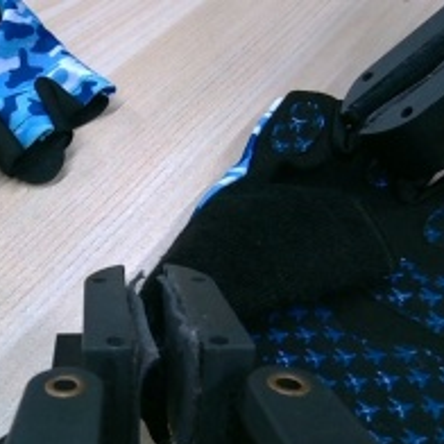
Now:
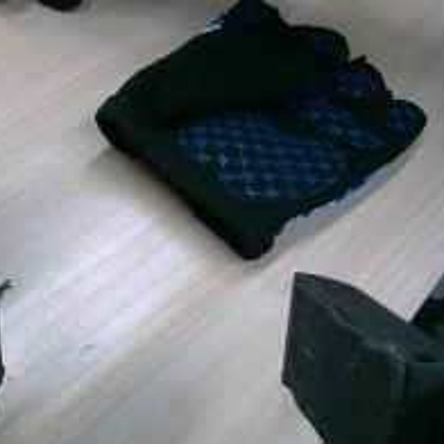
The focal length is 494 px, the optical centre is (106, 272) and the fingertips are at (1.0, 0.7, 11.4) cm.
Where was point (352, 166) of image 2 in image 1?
out of view
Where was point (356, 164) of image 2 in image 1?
out of view
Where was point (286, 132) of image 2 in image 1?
[360, 337]
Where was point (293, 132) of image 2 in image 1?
[370, 335]
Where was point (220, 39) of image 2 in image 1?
[248, 203]
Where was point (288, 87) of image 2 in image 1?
[351, 274]
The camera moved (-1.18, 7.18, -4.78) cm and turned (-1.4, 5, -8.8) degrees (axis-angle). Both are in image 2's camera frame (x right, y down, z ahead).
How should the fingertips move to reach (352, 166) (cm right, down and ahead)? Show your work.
Match in image 1: out of view, so can't triangulate
Estimated depth: about 16.1 cm
Right of the camera = (x - centre x) * depth / focal length = (352 - 106) * 16.1 / 494 = 8.0 cm
Down from the camera = (y - centre y) * depth / focal length = (166 - 272) * 16.1 / 494 = -3.5 cm
From the fingertips = (right, down, depth) - fingertips = (8.0, -3.5, 16.1) - (1.0, 0.7, 11.4) = (7.0, -4.2, 4.7) cm
Would closing now pinch that exact spot? no
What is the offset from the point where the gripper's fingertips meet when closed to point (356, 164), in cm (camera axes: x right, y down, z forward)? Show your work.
Match in image 1: out of view, so can't triangulate
Estimated depth: about 16.3 cm
Right of the camera = (x - centre x) * depth / focal length = (356 - 106) * 16.3 / 494 = 8.2 cm
Down from the camera = (y - centre y) * depth / focal length = (164 - 272) * 16.3 / 494 = -3.6 cm
From the fingertips = (right, down, depth) - fingertips = (8.2, -3.6, 16.3) - (1.0, 0.7, 11.4) = (7.2, -4.3, 4.9) cm
Would closing now pinch that exact spot? no
